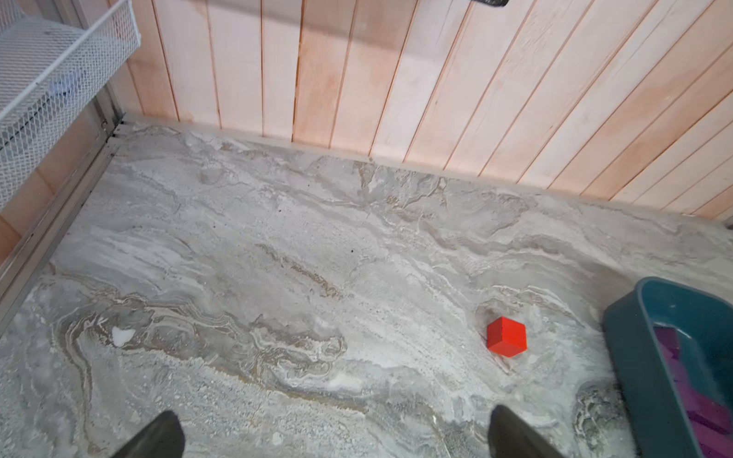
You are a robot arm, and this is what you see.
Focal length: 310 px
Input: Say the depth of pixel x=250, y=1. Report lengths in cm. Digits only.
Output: 37.9
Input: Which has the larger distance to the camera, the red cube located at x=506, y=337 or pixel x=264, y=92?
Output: pixel x=264, y=92
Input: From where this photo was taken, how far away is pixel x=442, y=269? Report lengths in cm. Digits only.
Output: 42.3
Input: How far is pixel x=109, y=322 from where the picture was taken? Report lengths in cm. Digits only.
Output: 27.9
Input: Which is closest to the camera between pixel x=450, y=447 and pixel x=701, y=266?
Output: pixel x=450, y=447
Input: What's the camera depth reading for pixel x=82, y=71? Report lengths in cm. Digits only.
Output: 27.3
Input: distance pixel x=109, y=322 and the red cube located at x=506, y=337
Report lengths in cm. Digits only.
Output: 41.5
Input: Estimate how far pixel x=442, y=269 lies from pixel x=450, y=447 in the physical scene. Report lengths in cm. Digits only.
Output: 19.2
